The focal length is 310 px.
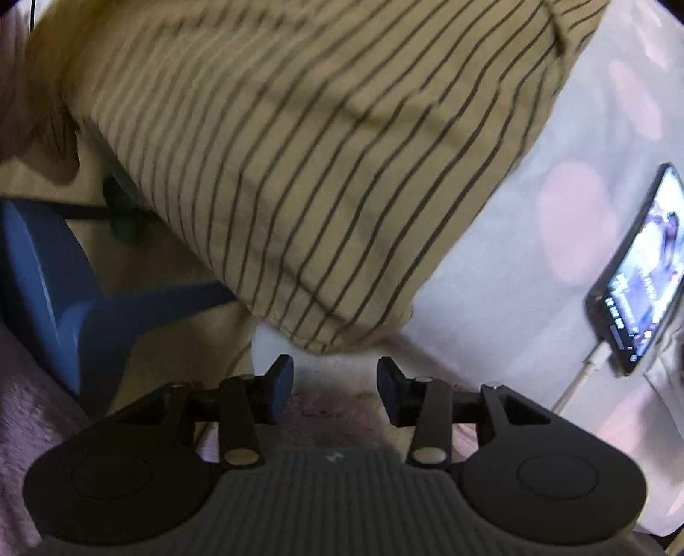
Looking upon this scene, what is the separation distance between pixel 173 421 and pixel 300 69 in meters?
0.167

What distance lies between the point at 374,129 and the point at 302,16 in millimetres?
88

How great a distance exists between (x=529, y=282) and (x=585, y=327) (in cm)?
5.7

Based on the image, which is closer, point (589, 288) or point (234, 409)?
point (234, 409)

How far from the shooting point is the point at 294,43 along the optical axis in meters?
0.140

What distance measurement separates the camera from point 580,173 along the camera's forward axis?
16.5cm

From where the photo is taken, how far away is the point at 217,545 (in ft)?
0.106

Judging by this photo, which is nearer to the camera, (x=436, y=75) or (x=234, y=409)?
(x=234, y=409)

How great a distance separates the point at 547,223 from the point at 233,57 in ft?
0.685

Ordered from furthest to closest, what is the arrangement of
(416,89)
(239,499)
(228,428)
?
(416,89) → (228,428) → (239,499)

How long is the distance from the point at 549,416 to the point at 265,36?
0.707 ft

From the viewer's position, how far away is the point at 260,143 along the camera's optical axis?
0.498 feet

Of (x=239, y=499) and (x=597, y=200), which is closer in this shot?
(x=239, y=499)

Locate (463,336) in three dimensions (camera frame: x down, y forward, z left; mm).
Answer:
(26, 165, -69)

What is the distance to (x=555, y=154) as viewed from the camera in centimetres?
16.4

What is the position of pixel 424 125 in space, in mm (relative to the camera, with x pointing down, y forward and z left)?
(-86, 148, -46)

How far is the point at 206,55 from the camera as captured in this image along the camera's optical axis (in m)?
0.141

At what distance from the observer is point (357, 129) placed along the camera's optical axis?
0.149 m

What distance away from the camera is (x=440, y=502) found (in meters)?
0.042

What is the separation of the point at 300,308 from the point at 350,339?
3.2cm

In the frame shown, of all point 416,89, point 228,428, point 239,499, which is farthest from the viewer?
point 416,89

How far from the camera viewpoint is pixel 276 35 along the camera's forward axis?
140mm

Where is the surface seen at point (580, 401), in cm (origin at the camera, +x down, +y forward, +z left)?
(7.6, 16.1, -16.5)
